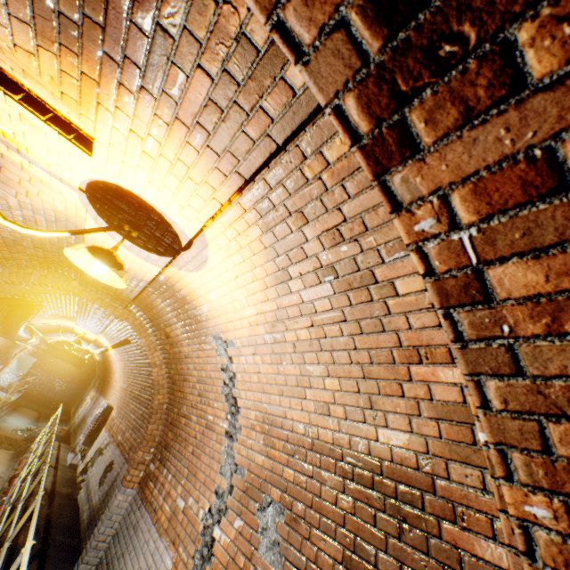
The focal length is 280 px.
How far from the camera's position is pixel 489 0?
0.37m

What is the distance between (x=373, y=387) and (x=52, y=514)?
7885 mm

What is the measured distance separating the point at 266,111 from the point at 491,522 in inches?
79.3

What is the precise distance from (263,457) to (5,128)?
3276mm

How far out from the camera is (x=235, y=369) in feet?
10.4

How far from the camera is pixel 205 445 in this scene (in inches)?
145

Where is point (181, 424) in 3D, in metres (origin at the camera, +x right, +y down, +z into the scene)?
(-1.66, 2.23, 4.57)

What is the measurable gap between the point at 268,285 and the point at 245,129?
46.1 inches

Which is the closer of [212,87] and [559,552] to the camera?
[559,552]

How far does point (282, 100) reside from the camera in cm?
114

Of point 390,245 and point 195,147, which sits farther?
point 195,147

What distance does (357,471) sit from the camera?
1817 mm

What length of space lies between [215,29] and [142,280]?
3049 mm

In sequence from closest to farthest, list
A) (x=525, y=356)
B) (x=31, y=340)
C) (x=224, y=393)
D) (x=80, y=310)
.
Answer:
(x=525, y=356), (x=224, y=393), (x=80, y=310), (x=31, y=340)

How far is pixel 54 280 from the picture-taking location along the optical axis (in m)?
4.84

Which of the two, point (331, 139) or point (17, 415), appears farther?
point (17, 415)

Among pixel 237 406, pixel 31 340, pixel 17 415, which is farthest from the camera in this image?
pixel 17 415

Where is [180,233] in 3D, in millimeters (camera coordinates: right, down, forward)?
(-839, -411, 2285)

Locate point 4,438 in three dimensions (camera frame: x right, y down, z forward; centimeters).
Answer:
(-1175, 643, 1192)

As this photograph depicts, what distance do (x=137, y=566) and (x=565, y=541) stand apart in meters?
4.83

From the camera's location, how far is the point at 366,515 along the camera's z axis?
1717mm

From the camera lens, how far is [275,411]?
2578mm

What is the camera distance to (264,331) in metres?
2.53
